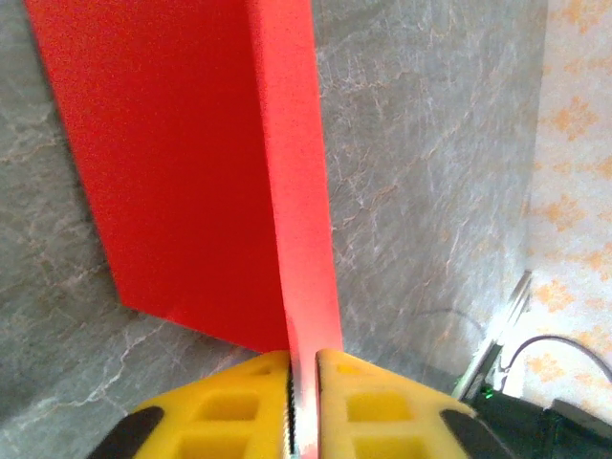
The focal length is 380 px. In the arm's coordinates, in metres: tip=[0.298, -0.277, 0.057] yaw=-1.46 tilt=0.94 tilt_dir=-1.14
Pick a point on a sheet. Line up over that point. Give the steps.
Sheet: pixel (181, 163)
Where the gripper would land: (197, 323)
Gap right in the image ≈ -0.018 m
Gap up in the image ≈ 0.050 m
Image right, in the arm's axes = (cos(yaw), sin(yaw)) = (cos(-1.46), sin(-1.46)) = (0.111, -0.994)
Image up, in the arm's axes = (-sin(yaw), cos(yaw)) = (0.994, 0.111)
Move = gap right × image right + gap up × image up = -0.018 × (0.111, -0.994) + 0.050 × (0.994, 0.111) = (0.048, 0.023) m
Target = tip + move = (0.298, -0.277) + (0.048, 0.023) = (0.346, -0.254) m
Distance to move = √(0.048² + 0.023²) = 0.053 m
Already lined up (within 0.02 m)? 0.053 ≥ 0.02, so no
